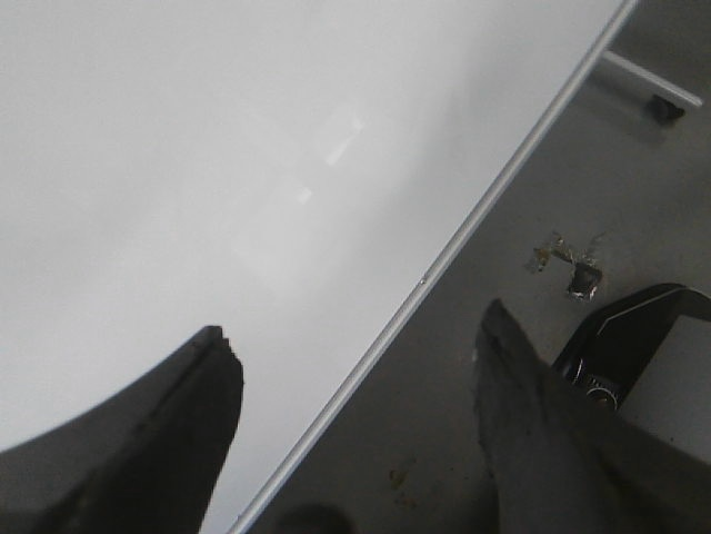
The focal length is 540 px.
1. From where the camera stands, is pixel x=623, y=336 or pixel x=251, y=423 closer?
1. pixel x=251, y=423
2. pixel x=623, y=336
1.
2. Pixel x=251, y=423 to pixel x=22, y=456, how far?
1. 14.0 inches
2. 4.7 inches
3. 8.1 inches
1.
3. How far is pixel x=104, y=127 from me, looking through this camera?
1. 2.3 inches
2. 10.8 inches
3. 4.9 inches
2.
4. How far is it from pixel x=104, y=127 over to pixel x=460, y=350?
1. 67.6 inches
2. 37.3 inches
2.
